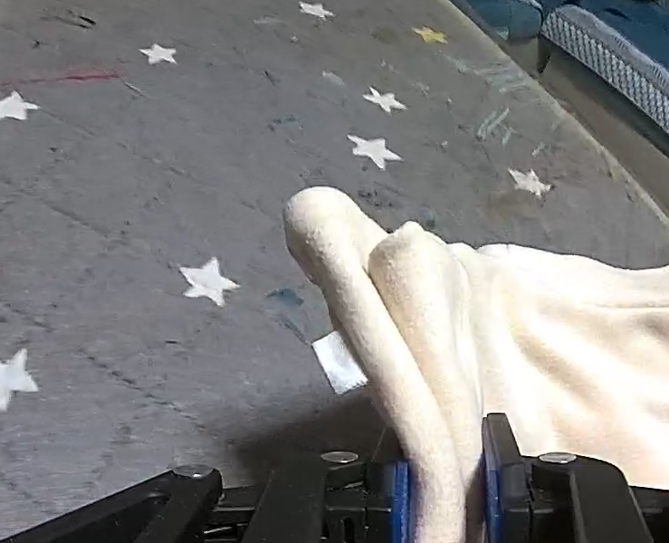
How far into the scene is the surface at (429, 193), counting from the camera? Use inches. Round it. 13 in
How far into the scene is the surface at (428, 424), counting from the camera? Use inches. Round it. 5 in
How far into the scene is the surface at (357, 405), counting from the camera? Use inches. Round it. 9 in
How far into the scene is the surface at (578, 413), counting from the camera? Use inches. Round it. 7 in
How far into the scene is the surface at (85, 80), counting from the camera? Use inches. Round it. 14 in
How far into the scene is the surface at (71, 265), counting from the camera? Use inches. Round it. 10 in
